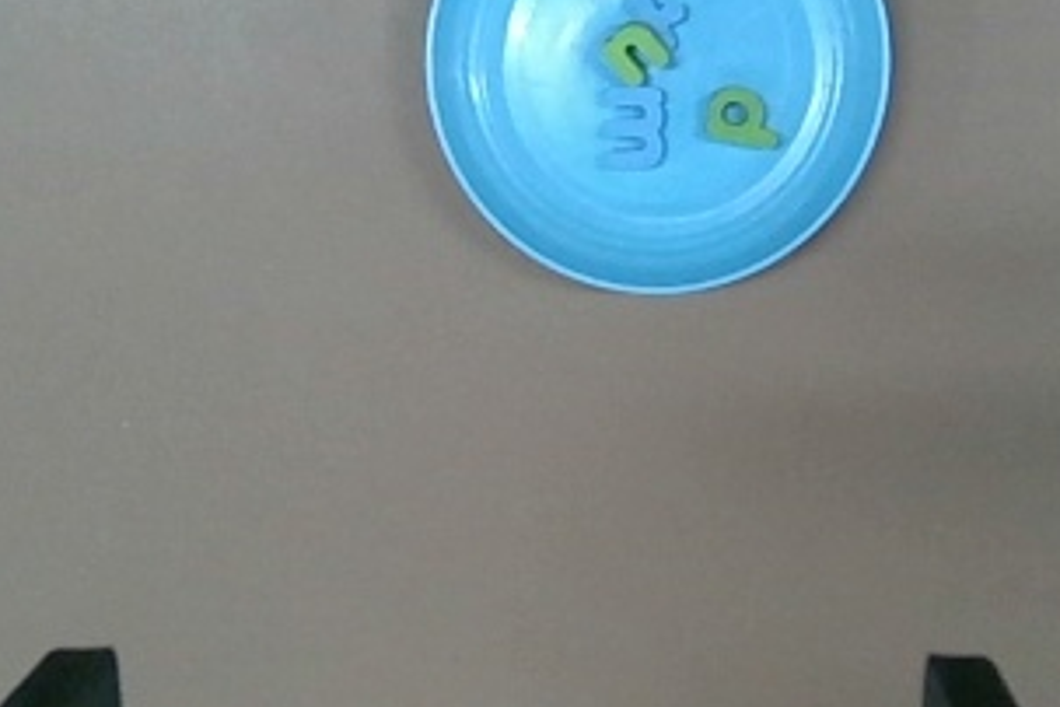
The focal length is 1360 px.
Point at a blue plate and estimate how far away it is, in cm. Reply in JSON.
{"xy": [659, 29], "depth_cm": 59.8}
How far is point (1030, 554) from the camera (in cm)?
62.2
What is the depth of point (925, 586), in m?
0.625
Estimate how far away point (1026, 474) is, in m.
0.619
